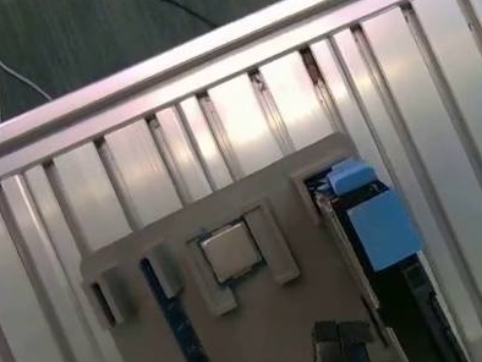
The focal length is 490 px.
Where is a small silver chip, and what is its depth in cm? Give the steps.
Position in the image: (230, 250)
Opposite edges: (220, 230), (242, 273)
Size in pixels = sqrt((242 - 220)**2 + (273 - 230)**2) = 48 px
Real size ~ 3.3 cm
Depth = focal length * real size / size in pixels = 490 * 3.3 / 48 = 33.7 cm
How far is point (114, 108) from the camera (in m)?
0.352
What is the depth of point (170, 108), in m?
0.345
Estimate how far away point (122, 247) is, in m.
0.334
